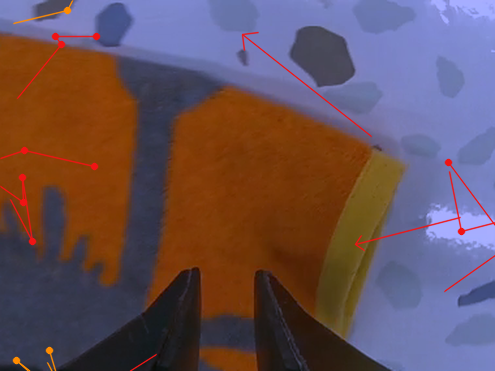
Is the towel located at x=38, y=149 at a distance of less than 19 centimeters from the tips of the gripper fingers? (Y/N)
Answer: Y
